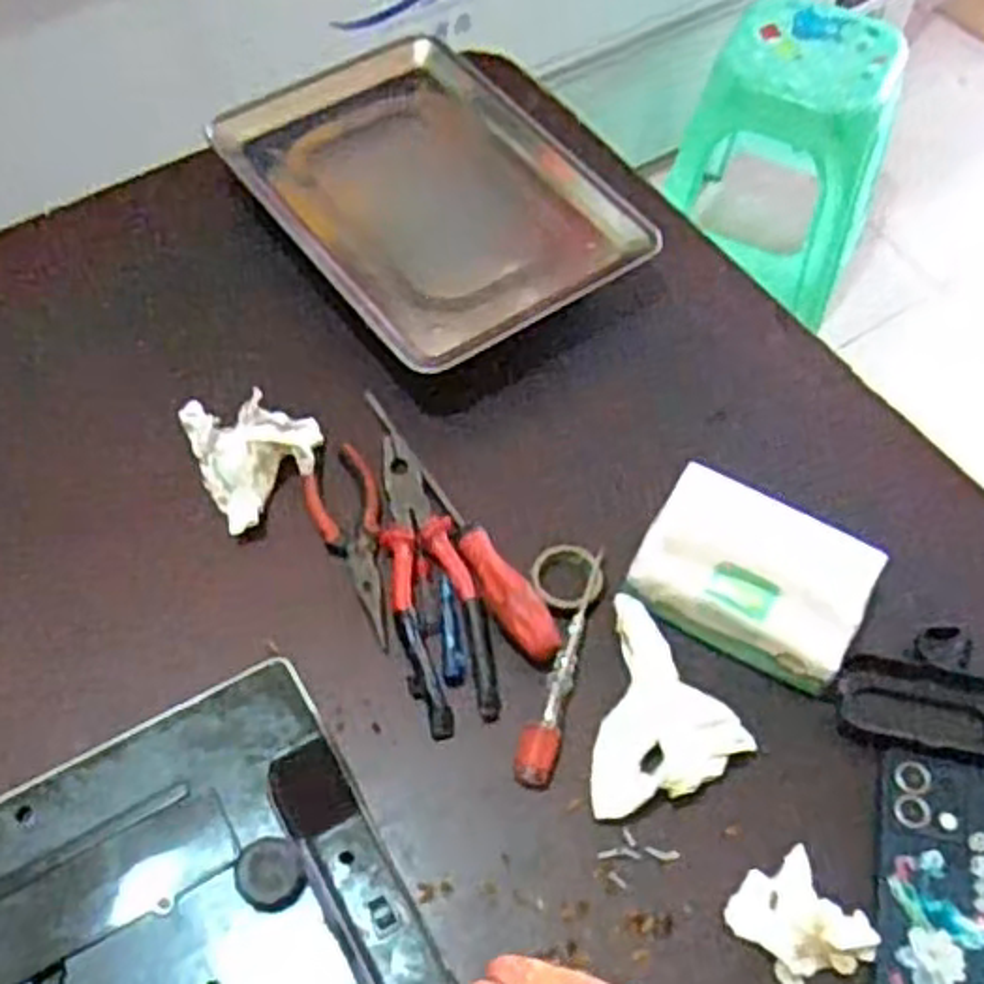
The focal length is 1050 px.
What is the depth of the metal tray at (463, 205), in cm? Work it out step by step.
Edge pixels: (208, 130), (661, 247)
Real size parallel to the image plane ~ 38.1 cm
Size in pixels = sqrt((661 - 208)**2 + (247 - 130)**2) = 468 px
Depth = focal length * real size / size in pixels = 1050 * 38.1 / 468 = 85.5 cm
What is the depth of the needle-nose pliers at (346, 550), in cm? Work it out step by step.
Edge pixels: (302, 474), (388, 645)
Real size parallel to the image plane ~ 13.1 cm
Size in pixels = sqrt((388 - 302)**2 + (645 - 474)**2) = 191 px
Depth = focal length * real size / size in pixels = 1050 * 13.1 / 191 = 72.0 cm
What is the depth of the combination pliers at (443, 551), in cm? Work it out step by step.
Edge pixels: (383, 437), (499, 694)
Real size parallel to the image plane ~ 18.8 cm
Size in pixels = sqrt((499 - 383)**2 + (694 - 437)**2) = 282 px
Depth = focal length * real size / size in pixels = 1050 * 18.8 / 282 = 70.0 cm
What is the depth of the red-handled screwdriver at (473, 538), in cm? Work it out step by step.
Edge pixels: (364, 393), (552, 657)
Real size parallel to the image plane ~ 22.3 cm
Size in pixels = sqrt((552 - 364)**2 + (657 - 393)**2) = 324 px
Depth = focal length * real size / size in pixels = 1050 * 22.3 / 324 = 72.3 cm
